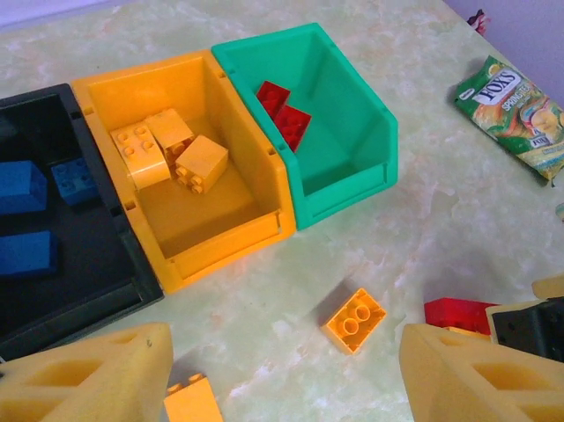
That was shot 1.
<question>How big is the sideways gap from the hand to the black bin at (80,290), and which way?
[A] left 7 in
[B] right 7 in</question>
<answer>A</answer>
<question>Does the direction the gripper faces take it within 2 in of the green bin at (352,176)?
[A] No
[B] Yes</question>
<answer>A</answer>
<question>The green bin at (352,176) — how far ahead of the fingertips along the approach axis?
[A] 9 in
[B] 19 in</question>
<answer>A</answer>
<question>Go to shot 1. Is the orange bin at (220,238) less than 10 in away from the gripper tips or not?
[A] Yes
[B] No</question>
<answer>A</answer>
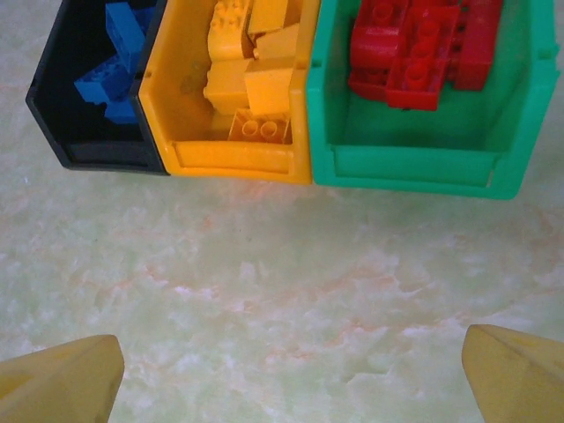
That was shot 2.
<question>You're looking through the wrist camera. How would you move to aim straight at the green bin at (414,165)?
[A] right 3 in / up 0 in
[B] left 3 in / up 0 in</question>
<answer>A</answer>
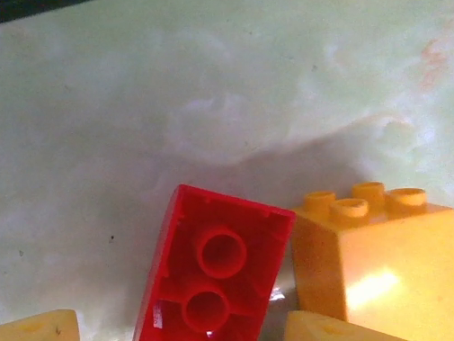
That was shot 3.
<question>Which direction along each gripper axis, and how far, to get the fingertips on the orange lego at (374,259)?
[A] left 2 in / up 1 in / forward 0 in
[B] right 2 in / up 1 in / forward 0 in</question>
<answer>B</answer>
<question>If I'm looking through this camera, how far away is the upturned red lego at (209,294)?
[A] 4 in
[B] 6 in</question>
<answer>A</answer>
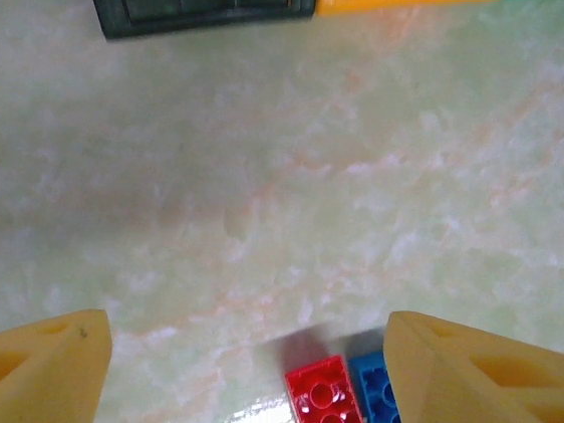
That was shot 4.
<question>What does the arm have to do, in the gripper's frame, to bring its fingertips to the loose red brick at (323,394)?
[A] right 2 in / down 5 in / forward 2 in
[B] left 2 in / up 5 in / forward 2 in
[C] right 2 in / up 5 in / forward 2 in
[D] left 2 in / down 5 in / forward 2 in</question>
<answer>A</answer>
